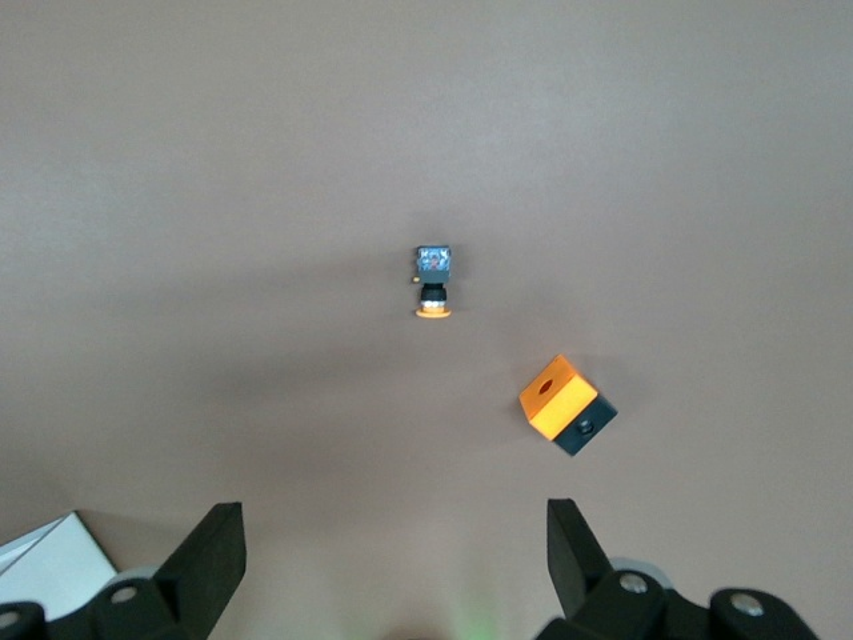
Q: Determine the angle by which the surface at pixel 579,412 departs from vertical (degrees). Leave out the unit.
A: 88
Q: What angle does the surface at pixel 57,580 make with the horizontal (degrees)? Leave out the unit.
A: 87
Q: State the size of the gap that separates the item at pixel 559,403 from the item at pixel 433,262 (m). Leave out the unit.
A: 0.127
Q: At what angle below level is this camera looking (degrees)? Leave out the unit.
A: 76
